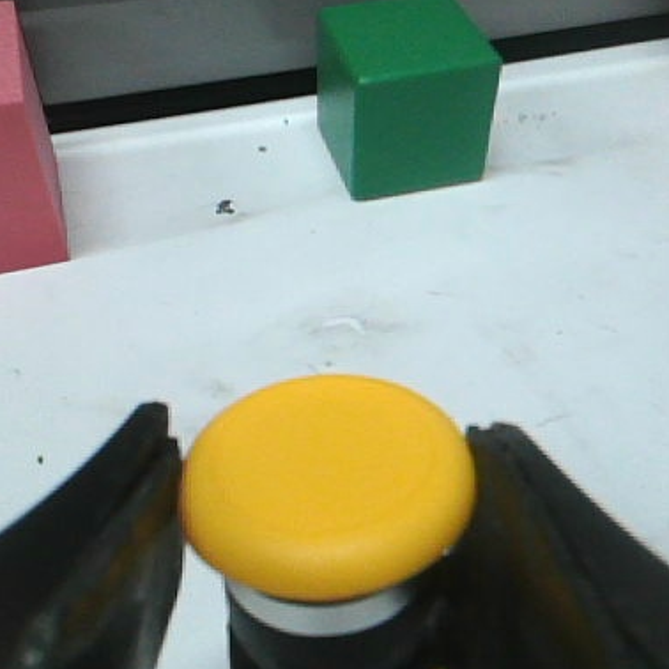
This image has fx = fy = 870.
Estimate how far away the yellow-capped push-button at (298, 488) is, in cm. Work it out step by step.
Real size ≈ 3.6 cm
Opposite edges: (183, 488), (475, 488)
Apparent size = 475 - 183 = 292 px
Depth = focal length · real size / apparent size = 870 · 3.6 / 292 = 10.7 cm
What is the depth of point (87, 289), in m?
0.269
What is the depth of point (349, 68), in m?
0.275
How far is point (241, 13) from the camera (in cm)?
31.8
